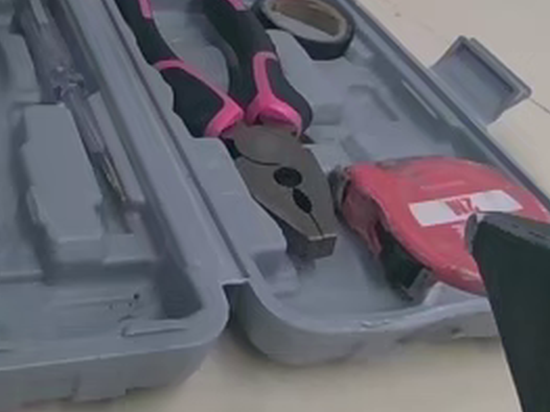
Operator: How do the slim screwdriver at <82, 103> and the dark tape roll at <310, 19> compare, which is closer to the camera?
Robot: the slim screwdriver
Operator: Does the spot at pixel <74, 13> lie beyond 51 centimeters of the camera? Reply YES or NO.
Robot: NO
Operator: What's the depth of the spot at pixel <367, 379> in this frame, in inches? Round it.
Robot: around 8 inches
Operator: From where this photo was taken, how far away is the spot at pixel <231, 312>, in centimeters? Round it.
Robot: around 21 centimeters
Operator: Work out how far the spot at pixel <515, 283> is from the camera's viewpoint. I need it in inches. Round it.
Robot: around 4 inches
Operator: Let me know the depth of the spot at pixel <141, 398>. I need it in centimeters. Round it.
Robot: around 19 centimeters
